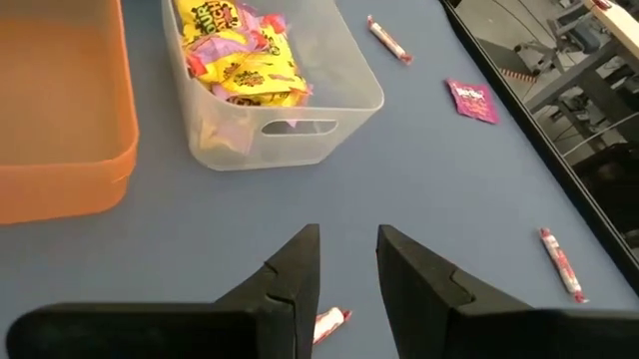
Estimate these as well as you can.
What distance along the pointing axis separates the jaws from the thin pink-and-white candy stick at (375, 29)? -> Still 41.2 centimetres.
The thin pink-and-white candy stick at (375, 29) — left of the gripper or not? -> nope
